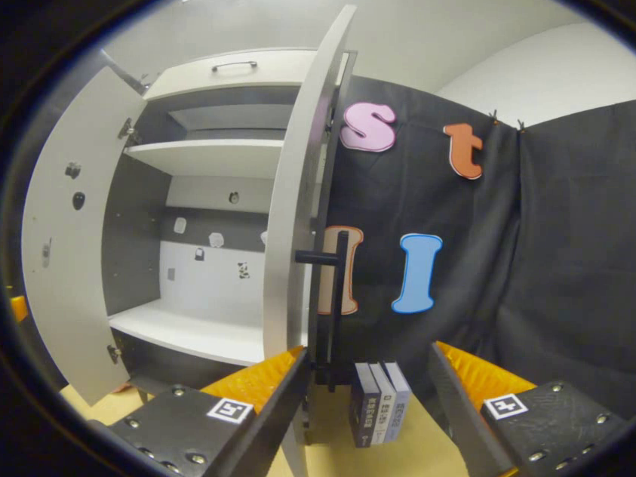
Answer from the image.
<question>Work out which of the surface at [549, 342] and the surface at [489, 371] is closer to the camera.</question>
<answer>The surface at [489, 371].</answer>
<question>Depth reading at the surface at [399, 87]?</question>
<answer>30.8 inches.</answer>
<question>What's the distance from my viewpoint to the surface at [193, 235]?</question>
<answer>25.4 inches.</answer>
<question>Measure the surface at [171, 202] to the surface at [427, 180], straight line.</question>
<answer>32.4 inches.</answer>
